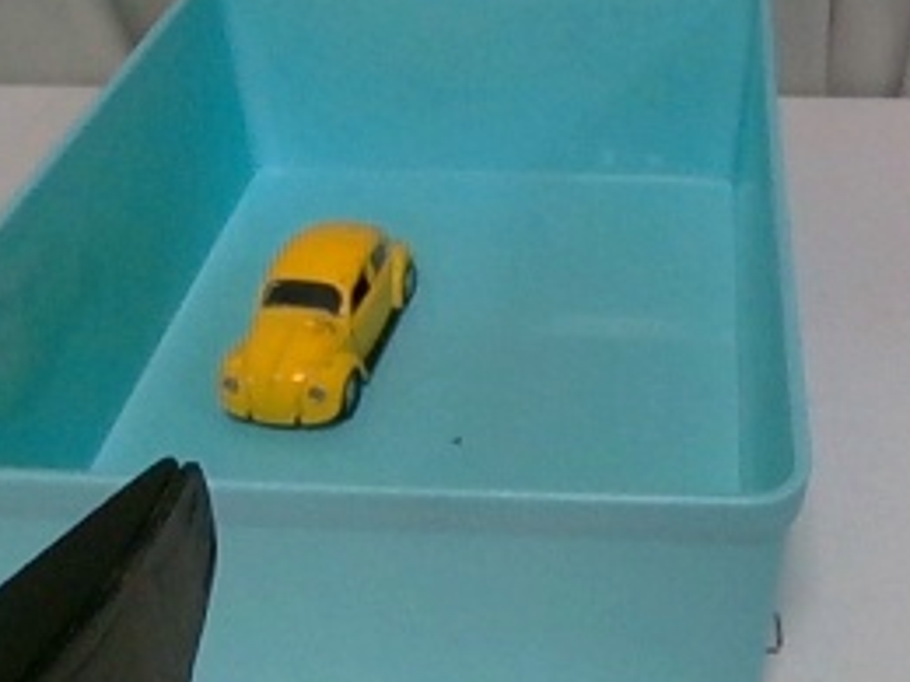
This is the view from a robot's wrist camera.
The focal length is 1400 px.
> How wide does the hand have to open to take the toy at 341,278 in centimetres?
4.3 cm
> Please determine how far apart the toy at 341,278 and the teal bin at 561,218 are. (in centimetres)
14.0 cm
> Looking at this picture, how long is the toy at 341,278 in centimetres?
7.9 cm
